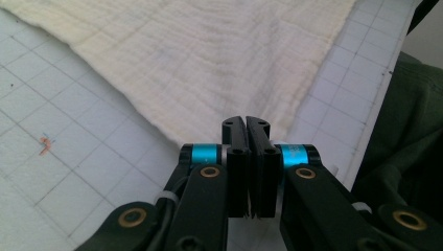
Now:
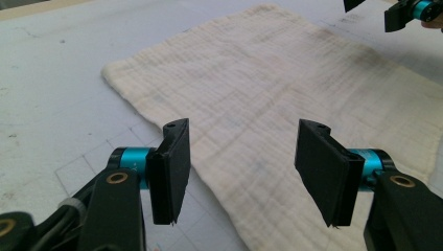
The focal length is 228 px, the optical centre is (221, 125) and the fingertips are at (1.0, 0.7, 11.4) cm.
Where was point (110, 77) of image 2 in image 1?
out of view
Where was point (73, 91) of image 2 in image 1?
out of view
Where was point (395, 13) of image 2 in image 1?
out of view
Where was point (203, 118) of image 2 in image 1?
[99, 16]
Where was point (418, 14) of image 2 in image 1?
out of view
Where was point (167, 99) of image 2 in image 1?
[56, 2]
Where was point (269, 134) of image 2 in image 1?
[173, 22]
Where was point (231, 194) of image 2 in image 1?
[128, 78]
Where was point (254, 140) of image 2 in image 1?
[157, 30]
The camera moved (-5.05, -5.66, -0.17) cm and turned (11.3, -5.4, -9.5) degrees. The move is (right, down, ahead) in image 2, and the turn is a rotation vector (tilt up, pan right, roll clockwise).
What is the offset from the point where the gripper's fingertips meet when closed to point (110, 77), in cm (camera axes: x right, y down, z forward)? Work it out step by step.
Match in image 1: out of view, so can't triangulate
Depth ≈ 23.1 cm
Right of the camera = (x - centre x) · depth / focal length = (110 - 221) · 23.1 / 228 = -11.2 cm
Down from the camera = (y - centre y) · depth / focal length = (77 - 125) · 23.1 / 228 = -4.9 cm
Offset = (right, down, depth) - fingertips = (-11.2, -4.9, 23.1) - (1.0, 0.7, 11.4) = (-12.2, -5.6, 11.7) cm
Between the fingers? no
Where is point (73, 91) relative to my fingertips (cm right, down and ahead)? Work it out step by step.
Match in image 1: out of view, so can't triangulate
Depth ≈ 21.4 cm
Right of the camera ≈ -14.1 cm
Down from the camera ≈ -3.2 cm
Offset = (right, down, depth) - fingertips = (-14.1, -3.2, 21.4) - (1.0, 0.7, 11.4) = (-15.1, -3.9, 10.0) cm
Between the fingers? no
